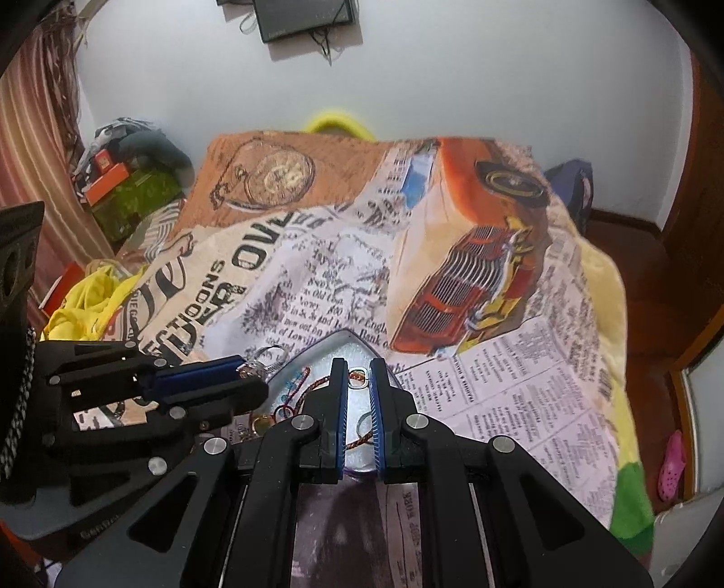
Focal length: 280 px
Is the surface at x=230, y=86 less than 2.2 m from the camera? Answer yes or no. yes
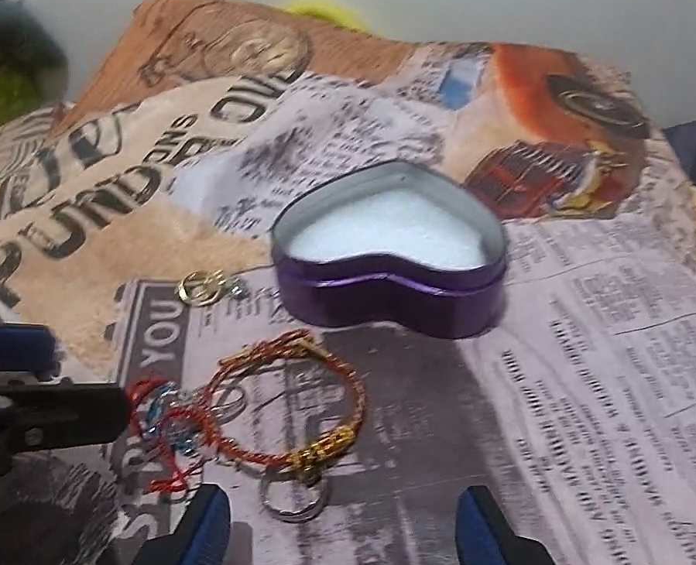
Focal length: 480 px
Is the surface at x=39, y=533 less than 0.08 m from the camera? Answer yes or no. no
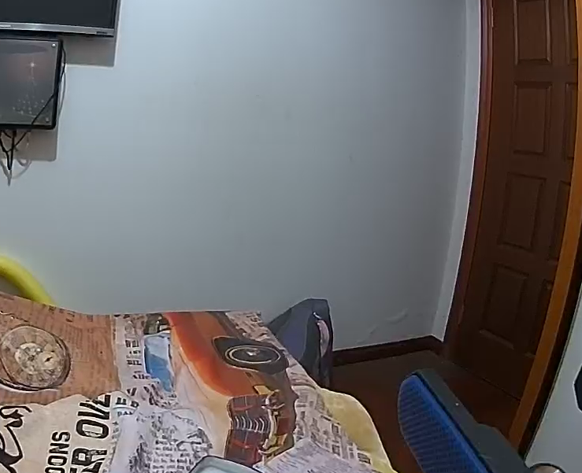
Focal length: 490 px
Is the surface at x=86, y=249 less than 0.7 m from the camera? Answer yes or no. no
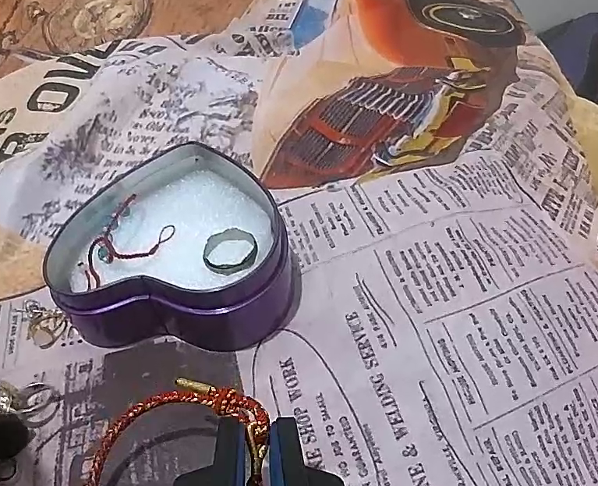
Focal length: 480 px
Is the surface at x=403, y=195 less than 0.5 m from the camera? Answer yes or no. yes
